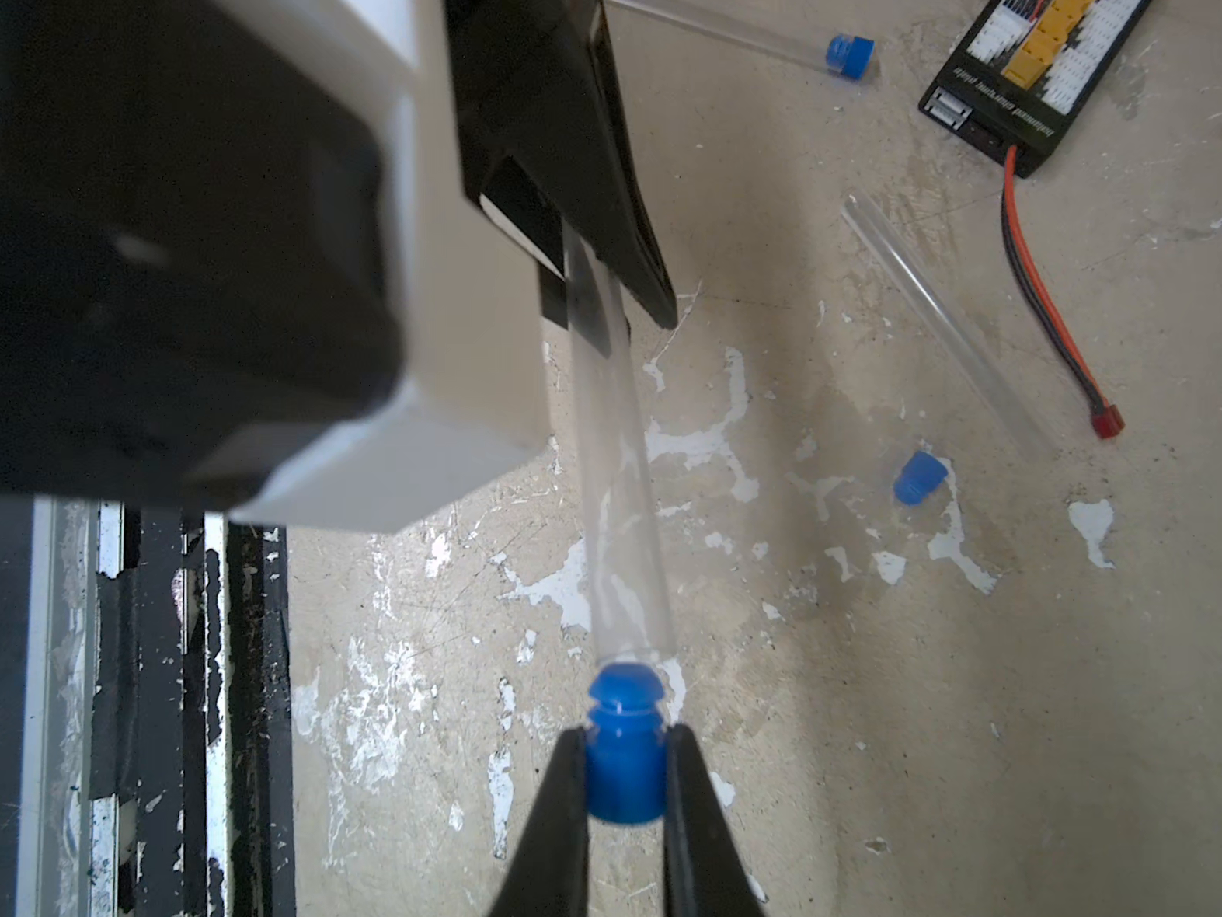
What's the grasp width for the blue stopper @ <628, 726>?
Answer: 1.3 cm
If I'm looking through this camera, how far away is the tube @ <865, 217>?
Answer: 26.5 cm
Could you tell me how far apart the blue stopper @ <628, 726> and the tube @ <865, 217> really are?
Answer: 26.9 cm
